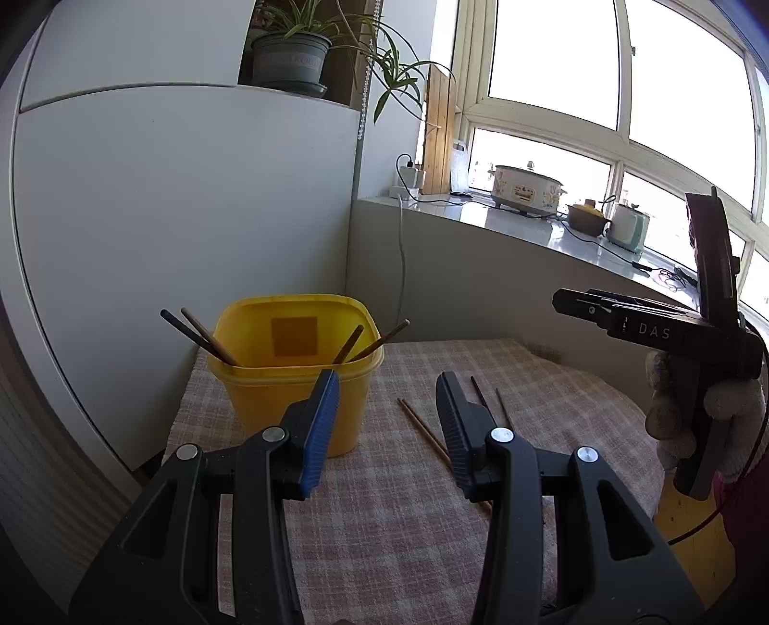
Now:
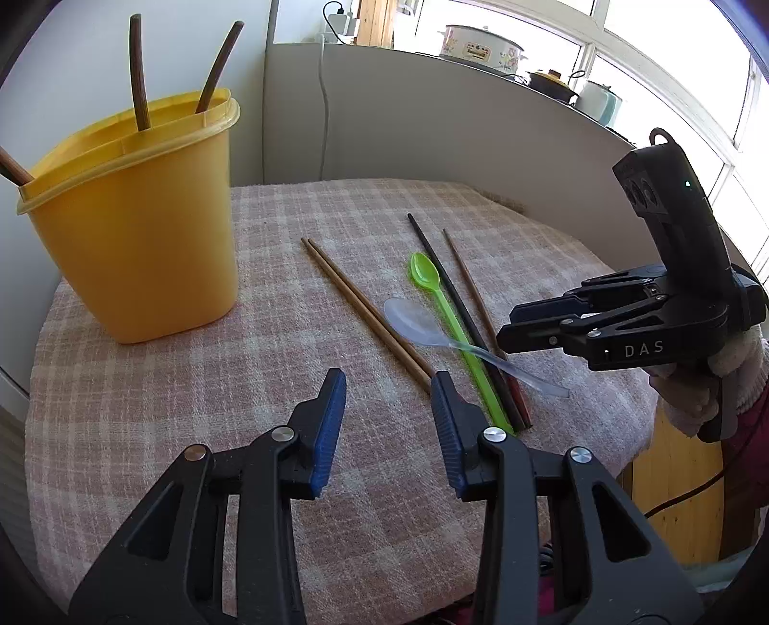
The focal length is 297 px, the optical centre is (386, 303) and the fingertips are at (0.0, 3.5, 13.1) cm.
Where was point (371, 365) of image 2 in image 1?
[446, 487]
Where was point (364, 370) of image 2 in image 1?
[442, 490]
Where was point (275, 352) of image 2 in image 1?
[386, 478]
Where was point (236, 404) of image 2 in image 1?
[361, 507]
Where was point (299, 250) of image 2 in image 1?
[396, 407]
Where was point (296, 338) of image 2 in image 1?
[399, 470]
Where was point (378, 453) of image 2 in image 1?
[449, 537]
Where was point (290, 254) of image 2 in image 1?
[390, 410]
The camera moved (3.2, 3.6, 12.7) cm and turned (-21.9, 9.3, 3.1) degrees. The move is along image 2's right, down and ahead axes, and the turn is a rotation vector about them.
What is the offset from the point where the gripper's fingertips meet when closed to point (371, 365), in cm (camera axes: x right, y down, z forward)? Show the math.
Match in image 1: (446, 487)
Lens distortion: too large to triangulate
Estimated depth ≈ 19.0 cm
Right of the camera = (x − centre x) × depth / focal length = (371 − 386) × 19.0 / 297 = -1.0 cm
Down from the camera = (y − centre y) × depth / focal length = (365 − 303) × 19.0 / 297 = 4.0 cm
Offset = (right, down, depth) − fingertips = (-1.0, 4.0, 19.0) − (0.0, 3.5, 13.1) = (-1.0, 0.5, 5.9) cm
Between the fingers? no
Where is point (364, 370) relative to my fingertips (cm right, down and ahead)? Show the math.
Match in image 1: (442, 490)
Lens distortion: too large to triangulate
Estimated depth ≈ 18.7 cm
Right of the camera = (x − centre x) × depth / focal length = (364 − 386) × 18.7 / 297 = -1.4 cm
Down from the camera = (y − centre y) × depth / focal length = (370 − 303) × 18.7 / 297 = 4.2 cm
Offset = (right, down, depth) − fingertips = (-1.4, 4.2, 18.7) − (0.0, 3.5, 13.1) = (-1.4, 0.7, 5.6) cm
Between the fingers? no
